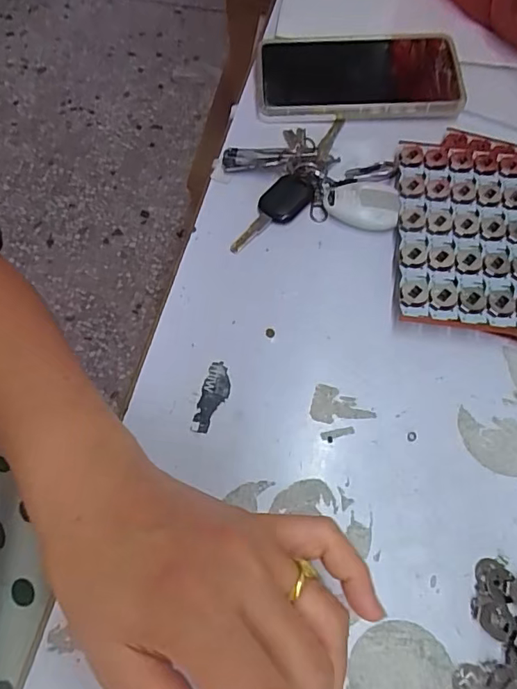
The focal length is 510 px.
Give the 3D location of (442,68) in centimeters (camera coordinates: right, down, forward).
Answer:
(18.7, -28.1, 51.3)

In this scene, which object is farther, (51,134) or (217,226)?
(51,134)

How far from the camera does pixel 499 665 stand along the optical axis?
24.4cm

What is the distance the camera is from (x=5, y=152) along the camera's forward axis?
1463mm

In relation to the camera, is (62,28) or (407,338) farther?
(62,28)

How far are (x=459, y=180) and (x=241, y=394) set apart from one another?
21.9cm

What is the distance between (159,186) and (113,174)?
14.6 cm

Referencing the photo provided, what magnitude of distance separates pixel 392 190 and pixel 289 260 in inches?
3.60

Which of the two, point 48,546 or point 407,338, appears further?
point 407,338

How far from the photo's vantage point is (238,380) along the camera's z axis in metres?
0.310

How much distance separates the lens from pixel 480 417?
0.303m

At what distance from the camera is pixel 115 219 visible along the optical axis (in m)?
1.314

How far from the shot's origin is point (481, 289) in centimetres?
32.1

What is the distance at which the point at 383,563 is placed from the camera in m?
0.266

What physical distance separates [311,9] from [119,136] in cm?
94.8

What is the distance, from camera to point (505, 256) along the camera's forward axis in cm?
33.2

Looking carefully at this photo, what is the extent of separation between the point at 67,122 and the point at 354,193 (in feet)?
4.591

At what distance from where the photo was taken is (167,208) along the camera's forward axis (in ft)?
4.376

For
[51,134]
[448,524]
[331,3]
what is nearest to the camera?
[448,524]

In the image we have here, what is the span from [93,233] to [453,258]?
113.9 centimetres

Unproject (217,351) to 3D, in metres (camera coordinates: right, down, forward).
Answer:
(-0.026, 0.005, 0.319)

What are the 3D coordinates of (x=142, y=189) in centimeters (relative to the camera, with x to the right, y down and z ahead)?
(-31.3, -41.8, 136.1)

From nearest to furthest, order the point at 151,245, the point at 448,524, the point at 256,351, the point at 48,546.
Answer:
the point at 48,546
the point at 448,524
the point at 256,351
the point at 151,245
